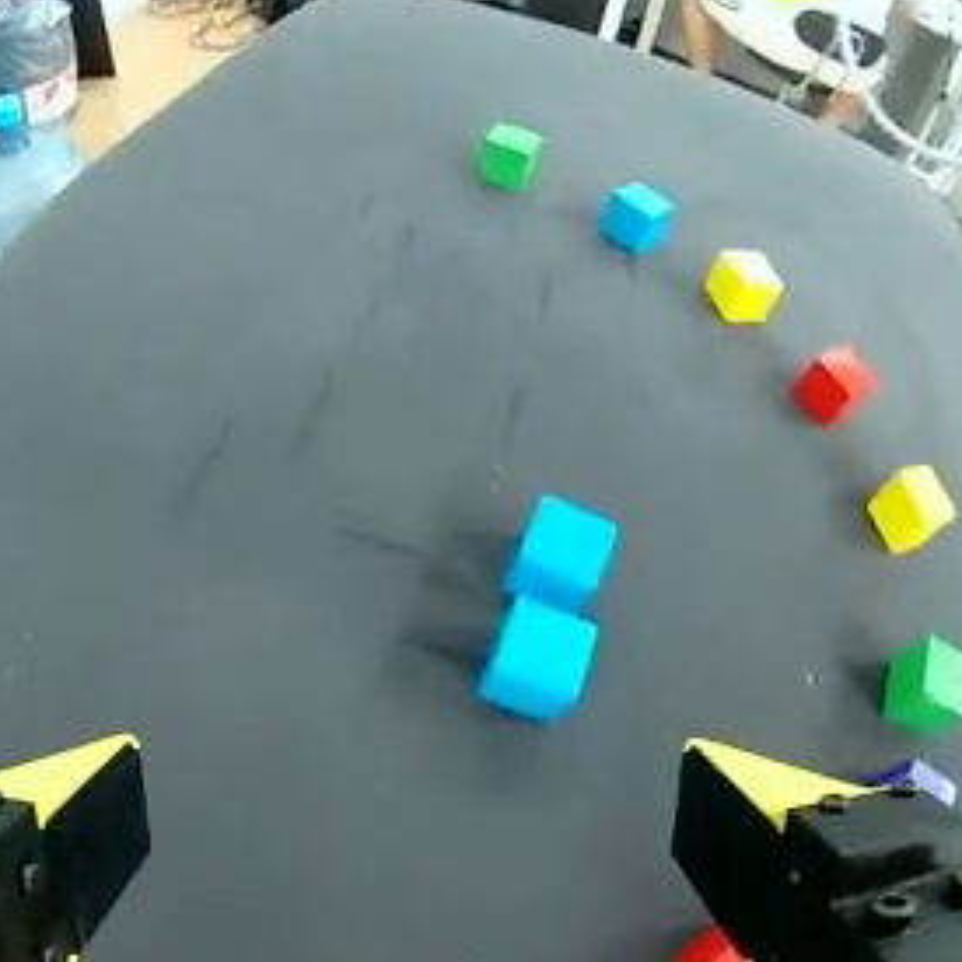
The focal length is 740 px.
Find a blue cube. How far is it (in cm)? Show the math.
Pixel: (540, 659)
Edge pixels: (521, 716), (559, 610)
Size in pixels = √((559 - 521)² + (716 - 610)²) = 113 px
Actual size ≈ 4.0 cm
Depth = focal length · actual size / size in pixels = 740 · 4.0 / 113 = 26.2 cm
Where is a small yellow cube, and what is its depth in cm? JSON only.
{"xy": [743, 281], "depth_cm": 38.0}
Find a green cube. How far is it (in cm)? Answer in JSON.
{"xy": [928, 683], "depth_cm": 24.6}
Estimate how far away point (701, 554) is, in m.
0.306
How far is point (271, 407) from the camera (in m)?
0.322
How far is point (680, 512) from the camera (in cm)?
31.7
